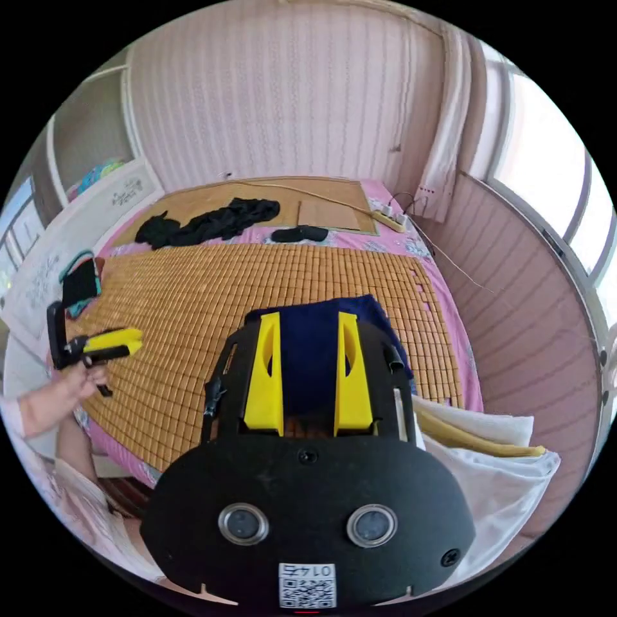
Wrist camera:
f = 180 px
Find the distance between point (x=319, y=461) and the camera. 0.042 meters.
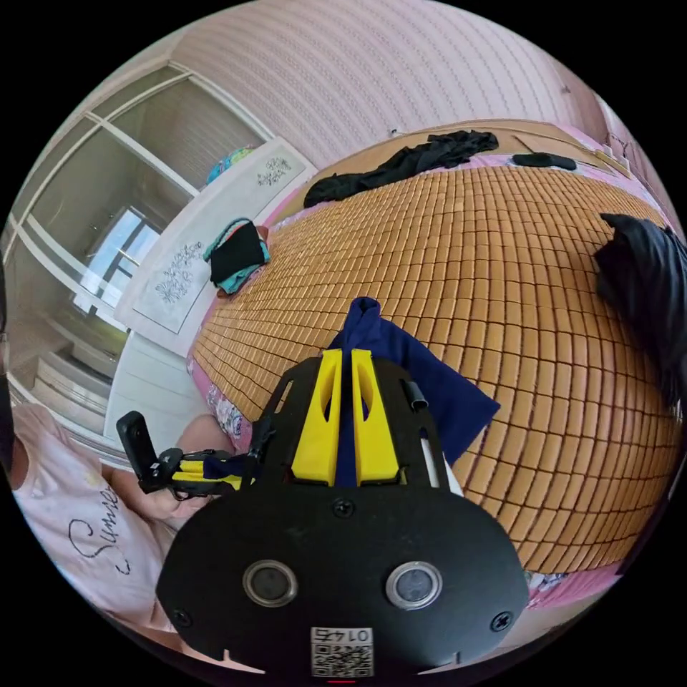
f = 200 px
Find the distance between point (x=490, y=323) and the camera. 0.205 meters.
